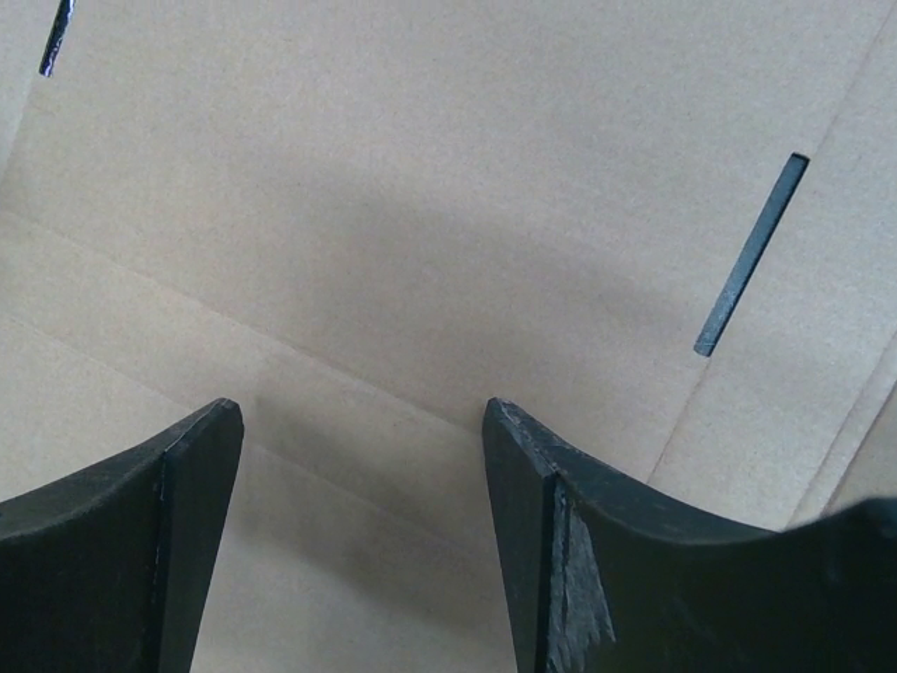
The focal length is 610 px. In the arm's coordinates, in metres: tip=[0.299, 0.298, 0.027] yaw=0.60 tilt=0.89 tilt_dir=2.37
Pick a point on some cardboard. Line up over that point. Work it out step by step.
Cardboard: at (373, 213)
Going straight down, the gripper lands at: (370, 408)
Error right in the picture ≈ 0.002 m
Error up in the picture ≈ 0.051 m
Picture right, in the arm's axes = (cos(yaw), sin(yaw)) = (cos(0.60), sin(0.60)) = (0.825, 0.565)
Picture up, in the arm's axes = (-sin(yaw), cos(yaw)) = (-0.565, 0.825)
Move = error right × picture right + error up × picture up = 0.002 × (0.825, 0.565) + 0.051 × (-0.565, 0.825) = (-0.027, 0.043) m
Target = tip + move = (0.299, 0.298) + (-0.027, 0.043) = (0.272, 0.341) m
Distance to move = √((-0.027)² + 0.043²) = 0.051 m
Lined up already (within 0.02 m)? 0.051 ≥ 0.02, so no
